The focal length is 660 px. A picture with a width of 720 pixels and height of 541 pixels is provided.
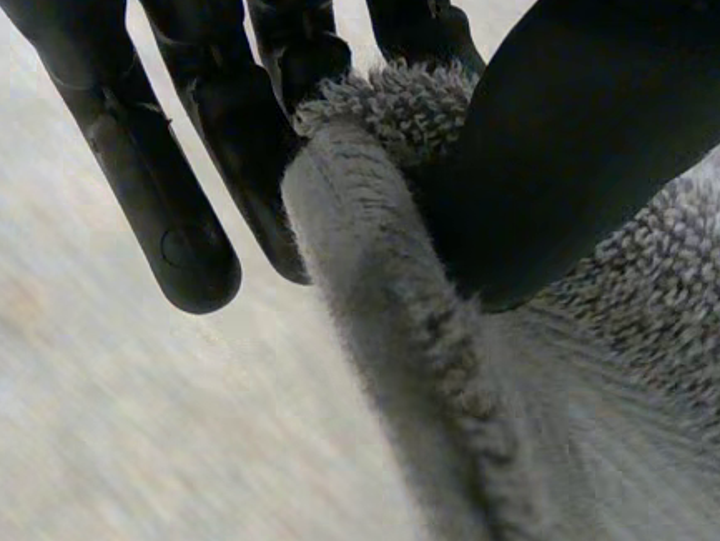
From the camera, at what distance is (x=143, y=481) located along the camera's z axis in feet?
1.744

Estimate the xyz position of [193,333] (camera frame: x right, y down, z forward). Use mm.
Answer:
(-141, 54, 559)

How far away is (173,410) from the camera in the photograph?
54.7 centimetres

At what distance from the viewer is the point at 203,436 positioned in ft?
1.809

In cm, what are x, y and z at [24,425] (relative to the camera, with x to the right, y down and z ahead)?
(-25.9, 12.0, 50.8)

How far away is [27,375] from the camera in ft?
1.687

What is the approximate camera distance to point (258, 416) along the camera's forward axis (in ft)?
1.867

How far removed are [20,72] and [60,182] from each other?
0.095 metres

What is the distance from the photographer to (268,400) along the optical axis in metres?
0.573

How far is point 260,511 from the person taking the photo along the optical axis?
55.9 centimetres

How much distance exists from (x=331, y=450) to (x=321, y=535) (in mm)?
75

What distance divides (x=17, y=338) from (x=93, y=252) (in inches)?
3.48

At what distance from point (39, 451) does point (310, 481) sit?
0.725 ft

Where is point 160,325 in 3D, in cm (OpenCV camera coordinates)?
(-16.7, 4.6, 55.2)

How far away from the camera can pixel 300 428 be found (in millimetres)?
580

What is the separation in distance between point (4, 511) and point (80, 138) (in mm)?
299

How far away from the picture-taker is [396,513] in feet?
1.970

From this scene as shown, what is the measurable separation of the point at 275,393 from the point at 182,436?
0.280ft
